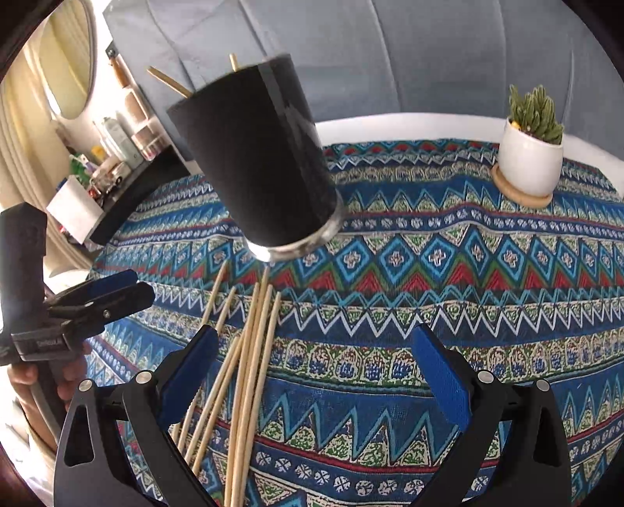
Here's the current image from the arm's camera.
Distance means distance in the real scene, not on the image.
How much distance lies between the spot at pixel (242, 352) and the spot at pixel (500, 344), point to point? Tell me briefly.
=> Roughly 191 millimeters in a straight line.
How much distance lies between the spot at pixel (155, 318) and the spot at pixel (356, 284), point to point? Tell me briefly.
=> Roughly 228 millimeters in a straight line.
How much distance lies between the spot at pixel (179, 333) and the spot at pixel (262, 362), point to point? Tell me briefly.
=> Roughly 107 millimeters in a straight line.
